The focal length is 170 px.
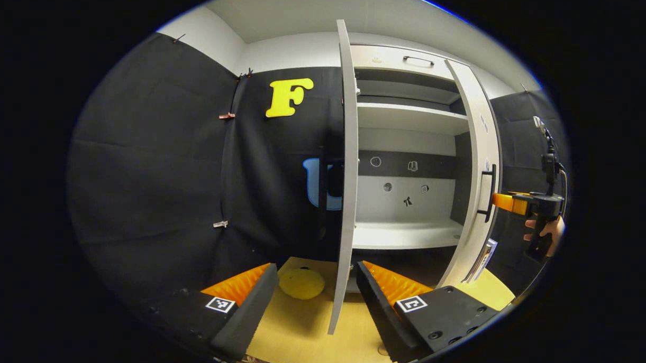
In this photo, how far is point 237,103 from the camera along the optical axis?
88.5 cm

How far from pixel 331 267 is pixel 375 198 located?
518 millimetres

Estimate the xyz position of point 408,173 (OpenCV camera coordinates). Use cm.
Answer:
(37.2, -4.4, 67.2)

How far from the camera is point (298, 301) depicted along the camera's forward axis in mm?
520

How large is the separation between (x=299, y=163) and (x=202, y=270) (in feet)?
2.850

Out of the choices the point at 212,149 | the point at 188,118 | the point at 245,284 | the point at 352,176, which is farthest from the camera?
the point at 212,149

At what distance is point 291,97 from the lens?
2.914ft

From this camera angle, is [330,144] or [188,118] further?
[330,144]

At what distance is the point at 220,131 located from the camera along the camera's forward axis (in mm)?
809

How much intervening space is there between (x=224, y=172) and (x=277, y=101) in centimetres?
57.4

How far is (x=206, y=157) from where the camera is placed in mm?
724

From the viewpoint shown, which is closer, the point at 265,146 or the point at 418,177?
the point at 418,177

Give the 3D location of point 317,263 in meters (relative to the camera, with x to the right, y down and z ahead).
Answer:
(-0.028, 0.550, 0.893)

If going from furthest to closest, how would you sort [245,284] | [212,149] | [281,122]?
1. [281,122]
2. [212,149]
3. [245,284]

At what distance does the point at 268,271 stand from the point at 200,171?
81.5 centimetres

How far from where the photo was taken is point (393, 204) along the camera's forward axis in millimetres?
694

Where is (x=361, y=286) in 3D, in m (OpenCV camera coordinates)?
(0.035, 0.104, 0.120)

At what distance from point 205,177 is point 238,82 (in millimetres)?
788

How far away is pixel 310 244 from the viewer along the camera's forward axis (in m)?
0.936

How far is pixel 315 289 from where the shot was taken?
0.576 m

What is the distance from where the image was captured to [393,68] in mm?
379

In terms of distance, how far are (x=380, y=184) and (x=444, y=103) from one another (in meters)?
0.566
